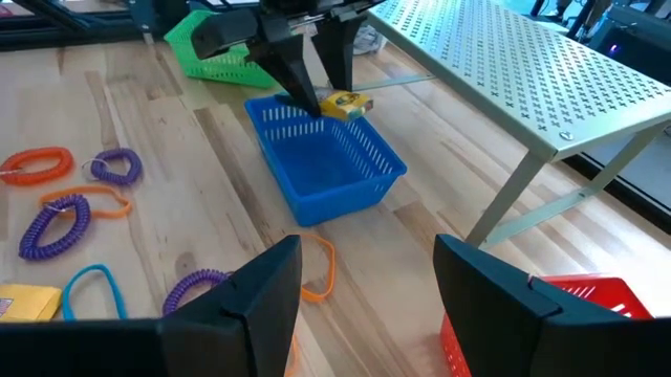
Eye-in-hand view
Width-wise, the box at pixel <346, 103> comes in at 0.043m.
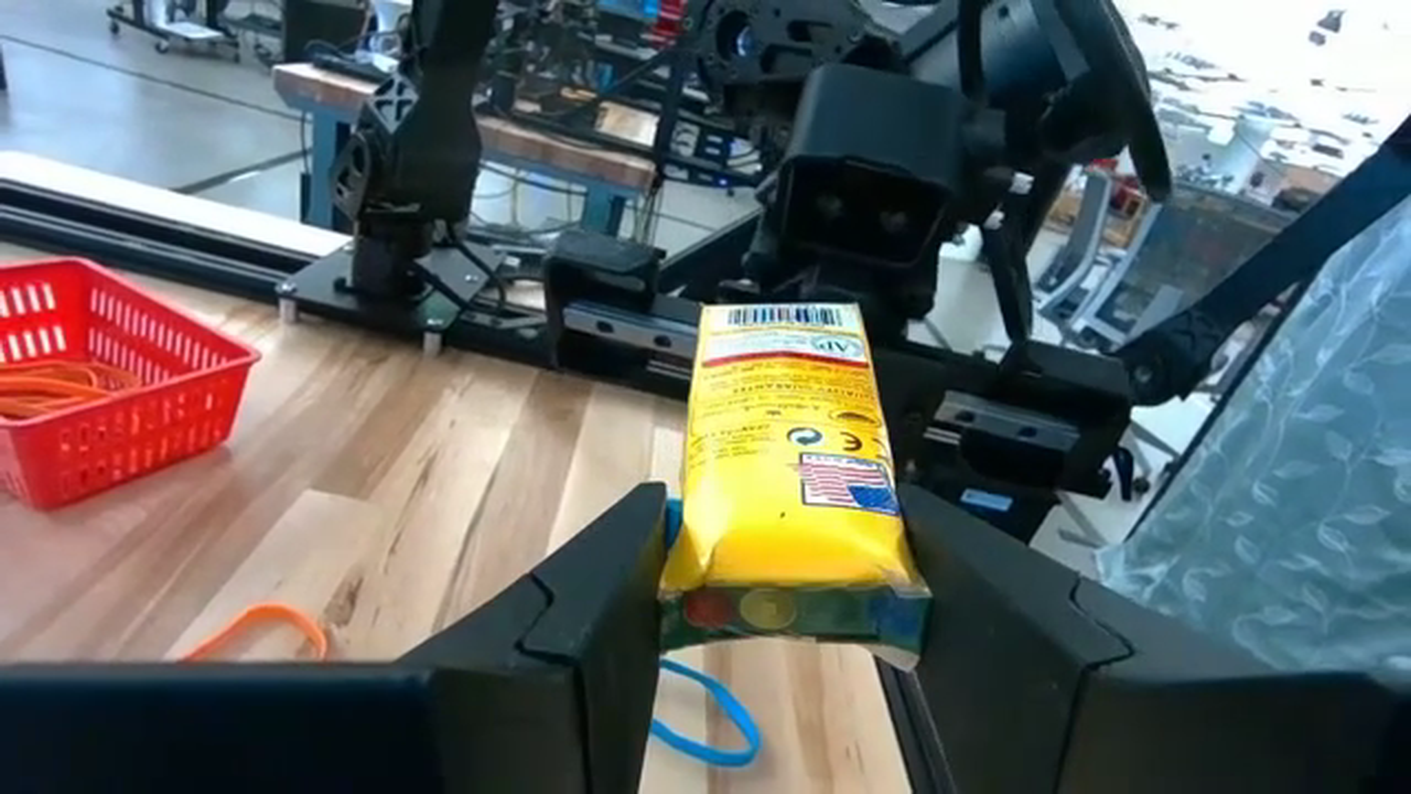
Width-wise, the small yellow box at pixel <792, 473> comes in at 0.031m.
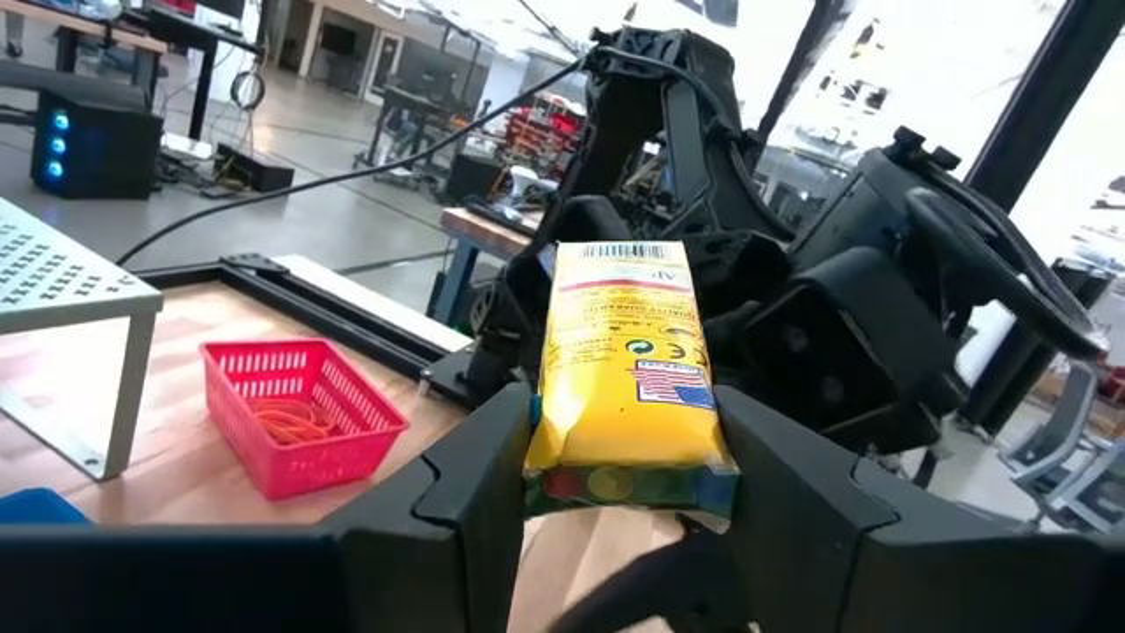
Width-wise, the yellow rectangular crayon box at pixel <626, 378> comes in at 0.031m.
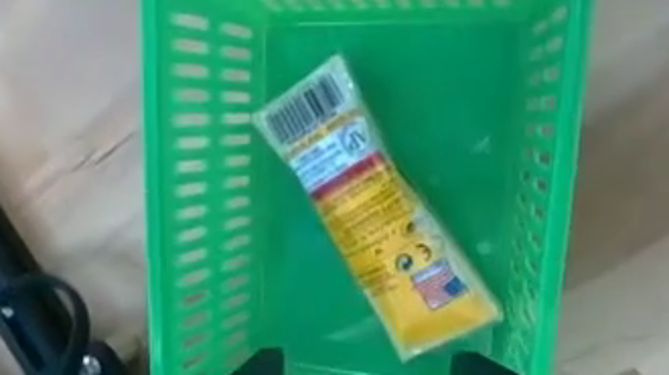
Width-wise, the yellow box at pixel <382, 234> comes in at 0.029m.
